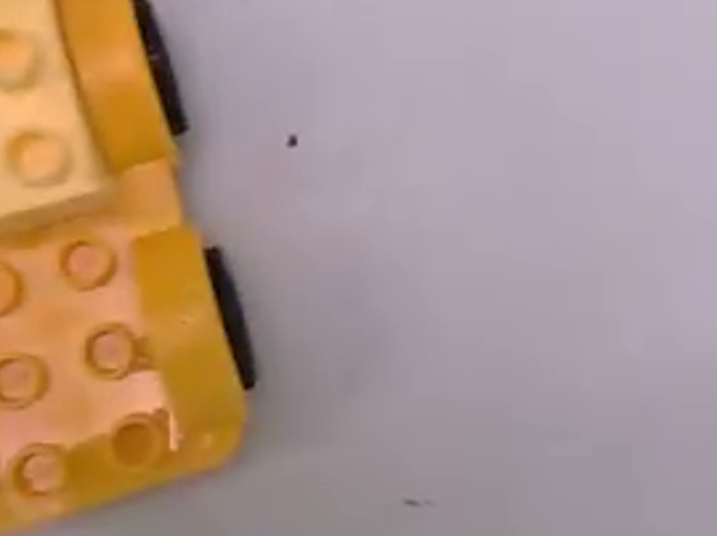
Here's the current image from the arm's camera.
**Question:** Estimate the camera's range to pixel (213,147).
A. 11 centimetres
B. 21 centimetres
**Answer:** B. 21 centimetres

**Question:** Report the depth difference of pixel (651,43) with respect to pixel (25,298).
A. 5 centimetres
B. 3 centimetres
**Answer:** B. 3 centimetres

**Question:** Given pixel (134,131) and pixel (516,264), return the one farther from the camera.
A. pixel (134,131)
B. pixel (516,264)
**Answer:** B. pixel (516,264)

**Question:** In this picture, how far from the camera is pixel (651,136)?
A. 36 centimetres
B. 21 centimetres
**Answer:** B. 21 centimetres

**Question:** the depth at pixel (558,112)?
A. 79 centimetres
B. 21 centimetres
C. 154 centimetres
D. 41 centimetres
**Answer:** B. 21 centimetres

